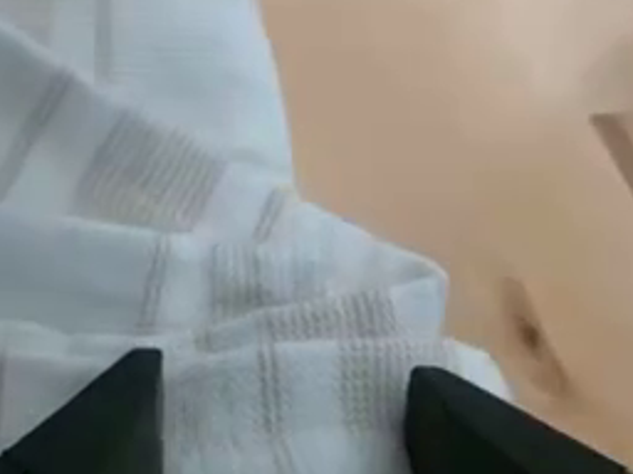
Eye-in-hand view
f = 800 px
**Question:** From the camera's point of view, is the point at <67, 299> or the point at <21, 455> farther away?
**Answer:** the point at <67, 299>

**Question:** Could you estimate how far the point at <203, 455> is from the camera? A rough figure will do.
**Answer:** 10cm

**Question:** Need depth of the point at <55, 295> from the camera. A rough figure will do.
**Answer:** 12cm

